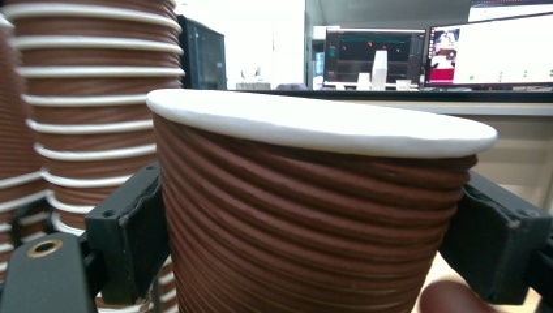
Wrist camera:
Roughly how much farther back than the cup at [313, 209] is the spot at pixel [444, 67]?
approximately 65.9 in
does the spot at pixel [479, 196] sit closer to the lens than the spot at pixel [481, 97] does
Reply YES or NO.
YES
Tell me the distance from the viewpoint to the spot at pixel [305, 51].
approximately 173.3 in
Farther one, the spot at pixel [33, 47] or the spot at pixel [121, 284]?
the spot at pixel [33, 47]
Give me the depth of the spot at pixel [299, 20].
approximately 168.8 in
